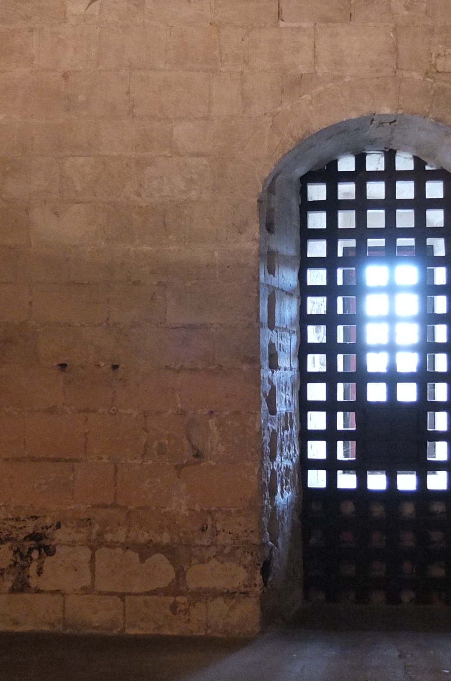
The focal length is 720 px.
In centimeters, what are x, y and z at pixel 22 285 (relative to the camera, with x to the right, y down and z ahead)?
(-108, -29, 397)

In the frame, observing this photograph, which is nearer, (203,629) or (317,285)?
(203,629)

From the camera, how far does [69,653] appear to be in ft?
11.6

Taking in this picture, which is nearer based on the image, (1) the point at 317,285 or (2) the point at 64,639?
(2) the point at 64,639

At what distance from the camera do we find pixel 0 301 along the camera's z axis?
13.1 ft

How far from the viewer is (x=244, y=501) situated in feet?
12.3

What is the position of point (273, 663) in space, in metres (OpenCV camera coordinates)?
(0.23, 1.51, 3.36)

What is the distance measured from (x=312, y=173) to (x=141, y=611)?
8.91 feet

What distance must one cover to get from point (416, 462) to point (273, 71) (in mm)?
2377

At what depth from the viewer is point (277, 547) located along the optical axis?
396cm

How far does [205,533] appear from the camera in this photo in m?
3.74

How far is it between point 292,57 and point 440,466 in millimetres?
2485

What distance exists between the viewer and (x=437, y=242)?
4399mm

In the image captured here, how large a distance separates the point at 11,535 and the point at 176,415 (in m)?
1.07

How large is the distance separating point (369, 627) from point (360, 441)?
3.45 feet

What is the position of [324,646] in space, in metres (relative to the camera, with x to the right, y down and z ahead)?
(0.50, 1.53, 3.59)

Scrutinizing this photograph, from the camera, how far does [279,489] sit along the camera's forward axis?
13.1 ft

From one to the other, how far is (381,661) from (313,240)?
2429 mm

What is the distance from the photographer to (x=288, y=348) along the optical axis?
426 centimetres

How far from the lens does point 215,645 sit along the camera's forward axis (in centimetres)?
358
